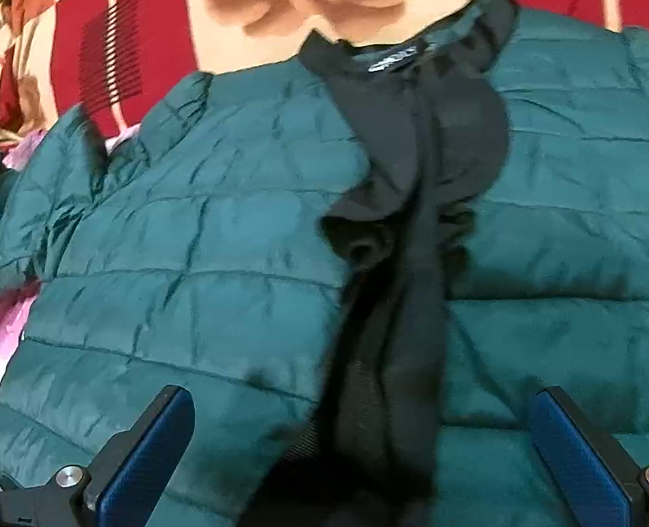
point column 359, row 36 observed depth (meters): 0.297
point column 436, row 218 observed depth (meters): 0.152
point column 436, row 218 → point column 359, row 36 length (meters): 0.225
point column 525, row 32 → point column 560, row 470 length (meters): 0.271
